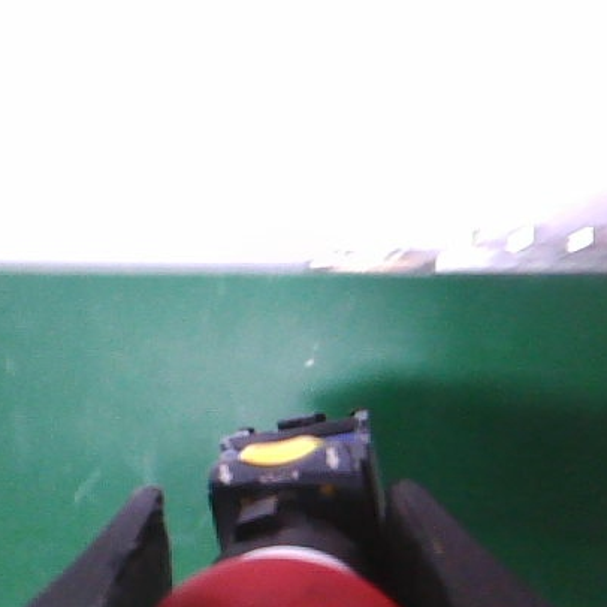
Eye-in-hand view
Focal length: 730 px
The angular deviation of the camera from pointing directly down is 11 degrees.
